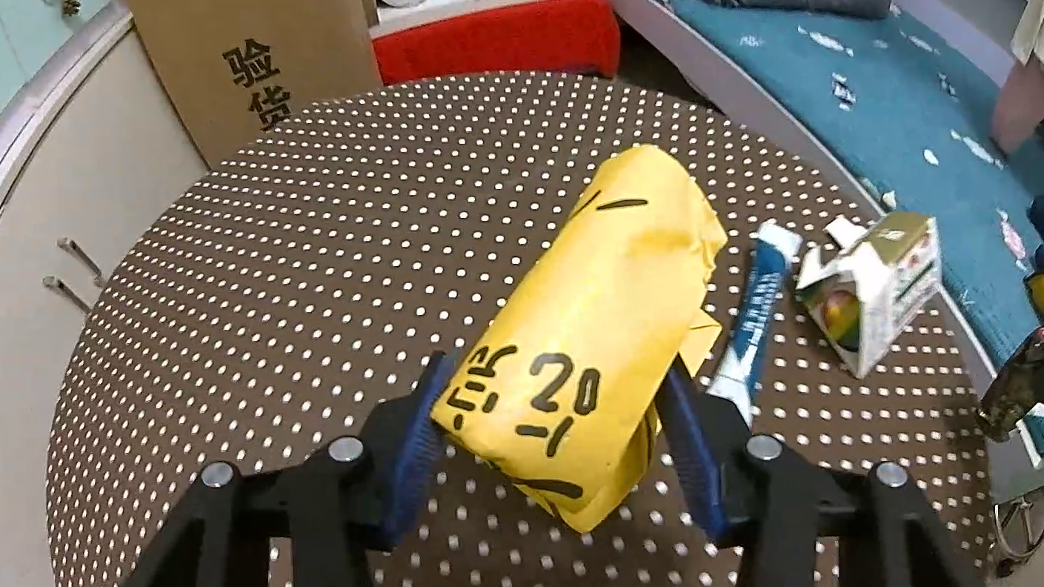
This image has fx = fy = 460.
- Starting from the blue cover at <899, 69>, which way in the image do you go to reach the yellow wrapper at <553, 393>: up or down?
= down
- Does the blue cover at <899, 69> have to move farther from or closer to the camera to get to the yellow wrapper at <553, 393>?
= closer
- Hey, quick question: would the yellow wrapper at <553, 393> be too wide for the gripper if the fingers open to 0.05 m?
= No.
- in this photo, which way does the yellow wrapper at <553, 393> have to slide to end up at the blue cover at <899, 69>: right or left?
= right
